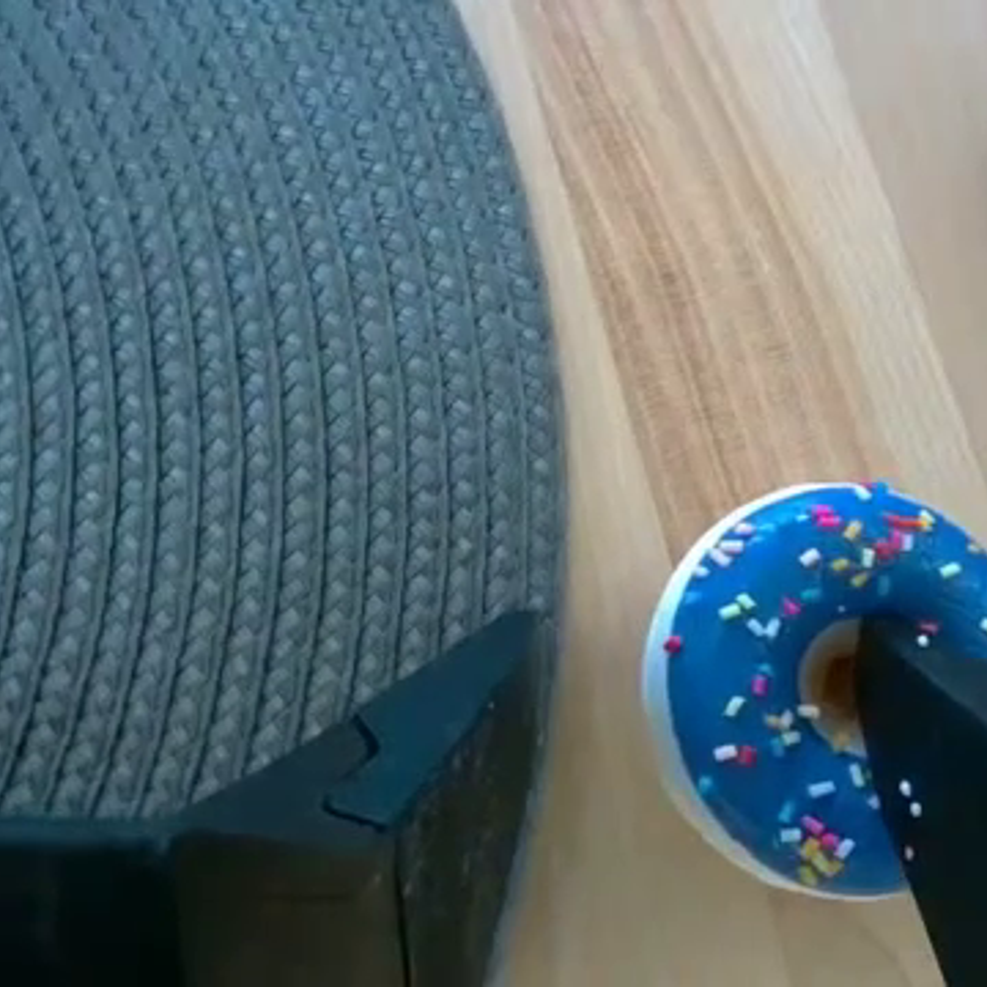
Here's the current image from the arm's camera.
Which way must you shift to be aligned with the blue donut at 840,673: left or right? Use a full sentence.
Compared with the jaws, the blue donut at 840,673 is off to the right.
